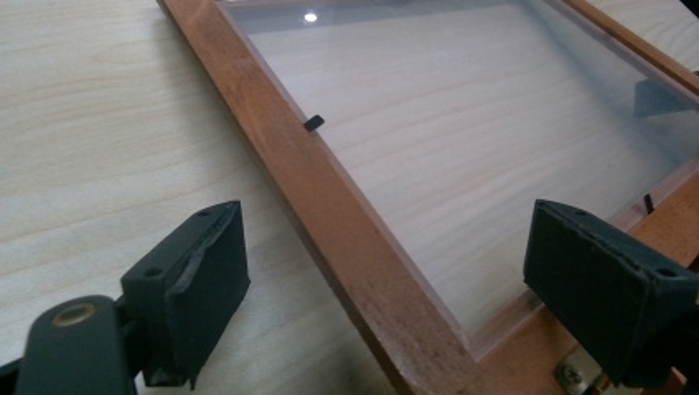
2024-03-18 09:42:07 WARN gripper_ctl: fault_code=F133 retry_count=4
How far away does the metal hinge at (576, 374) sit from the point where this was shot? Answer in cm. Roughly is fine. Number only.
8
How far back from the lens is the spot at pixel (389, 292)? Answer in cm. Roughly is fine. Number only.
8
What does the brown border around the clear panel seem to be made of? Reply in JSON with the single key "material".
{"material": "wood"}
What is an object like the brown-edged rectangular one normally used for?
It is normally used for holding and displaying a picture or photo.
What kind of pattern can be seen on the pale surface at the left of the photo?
It has a light wood-grain pattern with soft, wavy streaks.
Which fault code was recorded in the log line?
The recorded fault code was F133.
